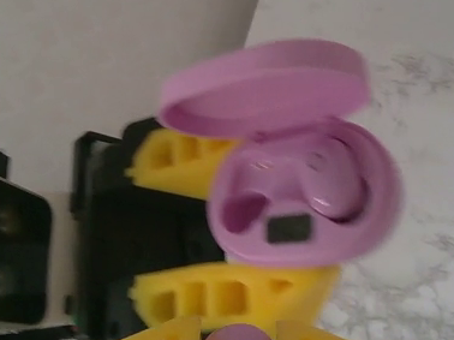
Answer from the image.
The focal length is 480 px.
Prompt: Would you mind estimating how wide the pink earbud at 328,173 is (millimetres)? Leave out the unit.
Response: 15

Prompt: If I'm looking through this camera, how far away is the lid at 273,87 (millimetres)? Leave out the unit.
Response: 120

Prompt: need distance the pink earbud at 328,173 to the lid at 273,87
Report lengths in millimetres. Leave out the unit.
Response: 26

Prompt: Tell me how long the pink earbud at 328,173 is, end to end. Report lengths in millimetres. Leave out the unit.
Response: 22

